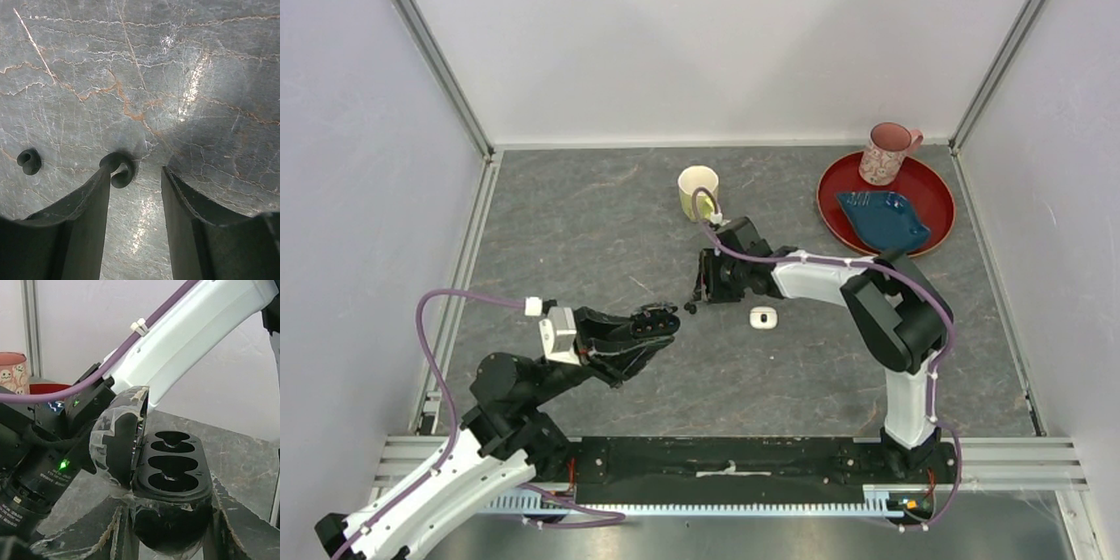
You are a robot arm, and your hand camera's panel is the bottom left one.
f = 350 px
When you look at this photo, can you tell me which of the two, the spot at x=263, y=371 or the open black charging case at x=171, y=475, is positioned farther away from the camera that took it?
spot at x=263, y=371
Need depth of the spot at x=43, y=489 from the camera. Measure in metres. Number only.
0.342
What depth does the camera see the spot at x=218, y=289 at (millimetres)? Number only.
308
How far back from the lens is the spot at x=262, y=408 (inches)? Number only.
31.8
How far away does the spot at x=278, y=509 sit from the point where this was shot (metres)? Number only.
0.571
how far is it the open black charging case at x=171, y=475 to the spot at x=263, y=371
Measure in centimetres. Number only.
71.9
